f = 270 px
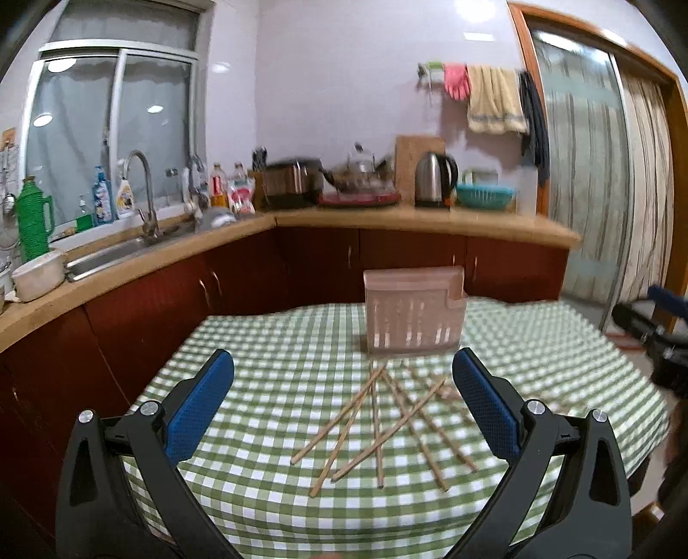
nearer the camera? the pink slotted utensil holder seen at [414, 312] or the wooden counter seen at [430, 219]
The pink slotted utensil holder.
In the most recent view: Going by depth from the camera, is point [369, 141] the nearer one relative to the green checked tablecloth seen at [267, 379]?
No.
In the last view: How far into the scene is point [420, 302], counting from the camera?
0.421 m.
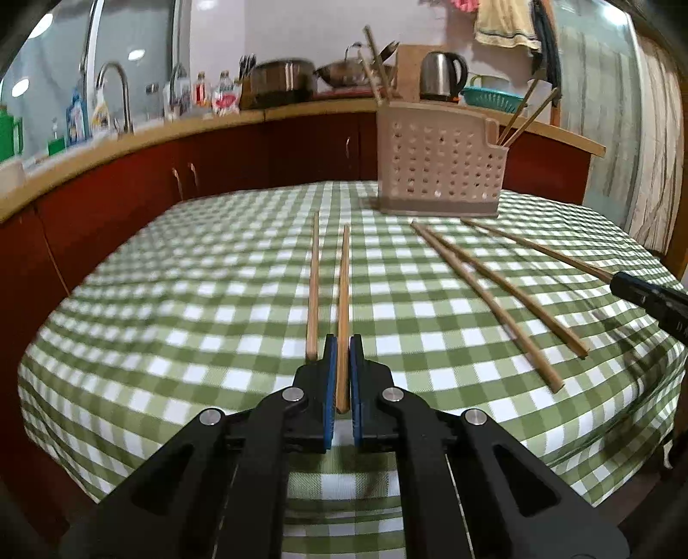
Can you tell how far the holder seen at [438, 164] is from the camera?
0.297 m.
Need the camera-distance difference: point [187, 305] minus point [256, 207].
-0.201 m.
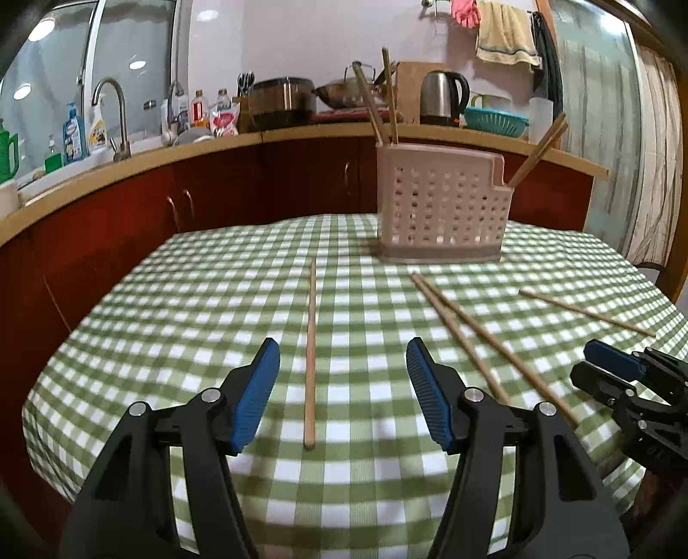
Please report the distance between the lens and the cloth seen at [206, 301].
0.271 m.
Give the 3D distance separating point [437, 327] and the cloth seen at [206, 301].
0.245 m.
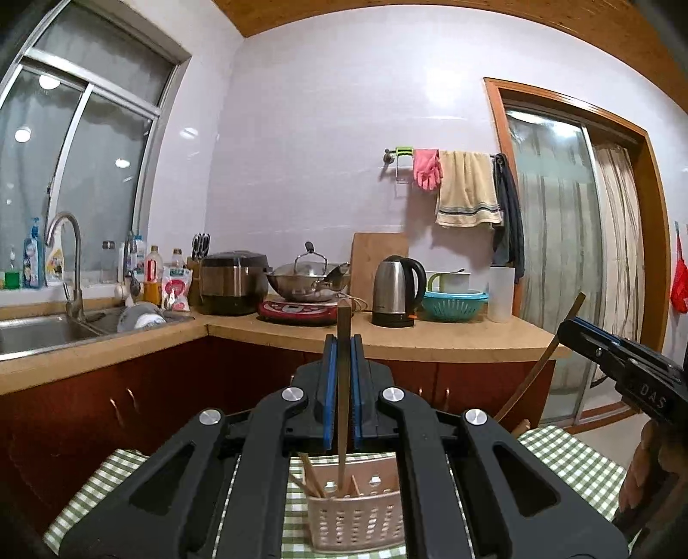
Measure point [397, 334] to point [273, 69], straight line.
1.800 m.
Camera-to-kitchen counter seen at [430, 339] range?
0.693 m.
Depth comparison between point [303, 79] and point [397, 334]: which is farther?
Point [303, 79].
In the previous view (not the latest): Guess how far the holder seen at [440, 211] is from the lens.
0.295 m.
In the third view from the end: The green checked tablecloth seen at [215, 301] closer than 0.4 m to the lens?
Yes.
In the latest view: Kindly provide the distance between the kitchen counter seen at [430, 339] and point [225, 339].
0.622 m.
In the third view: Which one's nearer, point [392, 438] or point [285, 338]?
Point [392, 438].
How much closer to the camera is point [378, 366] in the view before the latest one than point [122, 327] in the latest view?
0.403 m.
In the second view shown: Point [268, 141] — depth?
0.837 m.
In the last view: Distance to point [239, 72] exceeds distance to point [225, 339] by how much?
0.640 m.
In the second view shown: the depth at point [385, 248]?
0.261 m.
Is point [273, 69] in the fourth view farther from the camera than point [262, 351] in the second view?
Yes.
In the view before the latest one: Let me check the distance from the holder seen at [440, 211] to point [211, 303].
0.285 m.
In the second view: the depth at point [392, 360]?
0.148 m.
